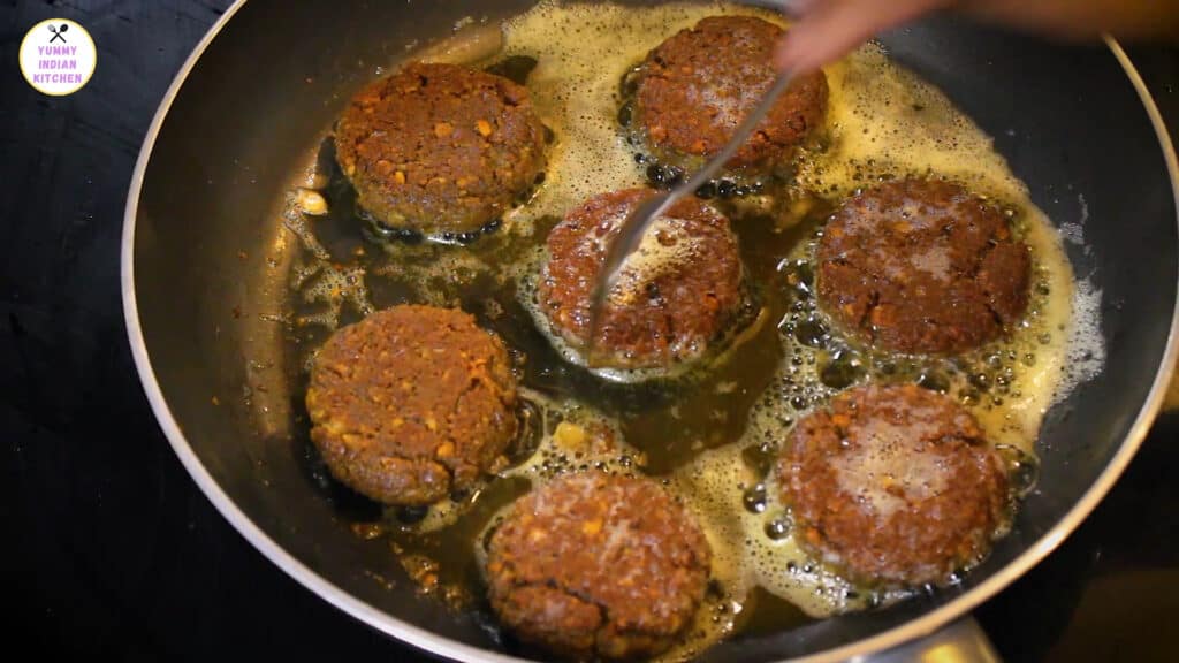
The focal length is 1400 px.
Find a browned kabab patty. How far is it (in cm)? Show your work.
Position in the image: (894, 486)
Edge pixels: (781, 458), (1002, 515)
Span in the image = √((1002 - 781)² + (515 - 458)²) = 228 px
Real span ≈ 6.0 cm
Depth = focal length × real span / span in the image = 1400 × 6.0 / 228 = 36.8 cm
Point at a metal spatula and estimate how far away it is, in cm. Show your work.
Position in the image: (664, 204)
Edge pixels: (586, 363), (786, 73)
Span in the image = √((786 - 586)² + (363 - 73)²) = 352 px
Real span ≈ 9.6 cm
Depth = focal length × real span / span in the image = 1400 × 9.6 / 352 = 38.2 cm
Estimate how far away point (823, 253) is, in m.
0.405
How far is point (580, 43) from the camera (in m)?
0.461
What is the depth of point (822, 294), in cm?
40.1
